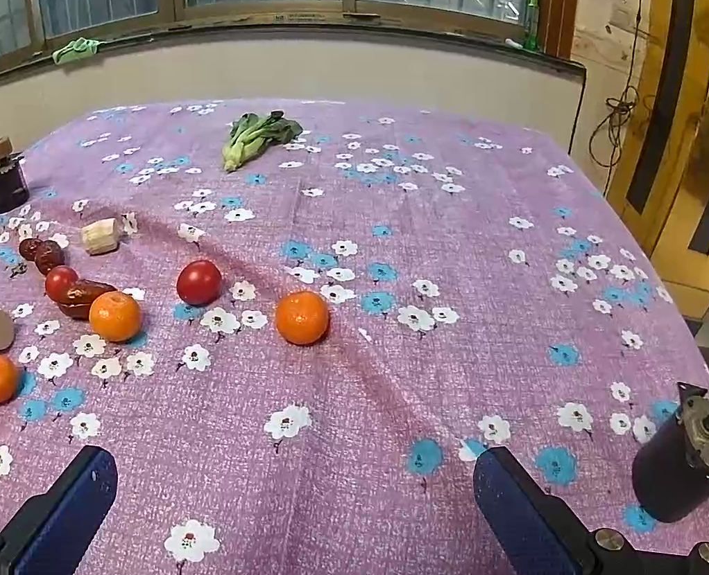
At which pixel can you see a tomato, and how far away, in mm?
(198, 282), 277 mm

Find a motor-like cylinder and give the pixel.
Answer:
(688, 457)

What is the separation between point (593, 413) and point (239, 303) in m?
0.255

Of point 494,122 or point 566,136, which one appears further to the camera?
point 566,136

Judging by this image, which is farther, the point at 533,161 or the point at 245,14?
the point at 245,14

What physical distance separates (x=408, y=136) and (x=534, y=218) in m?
0.245

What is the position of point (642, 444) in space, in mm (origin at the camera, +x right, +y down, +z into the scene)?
(195, 95, 222)

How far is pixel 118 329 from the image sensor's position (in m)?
0.245

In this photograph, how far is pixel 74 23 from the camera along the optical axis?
4.101 feet

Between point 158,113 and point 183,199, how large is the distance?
37.8 centimetres

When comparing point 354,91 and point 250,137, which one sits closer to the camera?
point 250,137

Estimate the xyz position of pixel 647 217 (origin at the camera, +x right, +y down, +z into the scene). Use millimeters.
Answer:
(995, -256, 1183)

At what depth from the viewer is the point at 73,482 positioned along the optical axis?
73mm

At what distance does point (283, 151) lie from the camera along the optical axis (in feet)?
1.713

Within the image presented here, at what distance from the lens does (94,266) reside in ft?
1.048

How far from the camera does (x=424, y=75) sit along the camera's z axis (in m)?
1.224

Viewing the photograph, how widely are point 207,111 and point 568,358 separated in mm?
654

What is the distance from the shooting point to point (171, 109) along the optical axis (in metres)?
0.682

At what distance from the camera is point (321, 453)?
0.209m
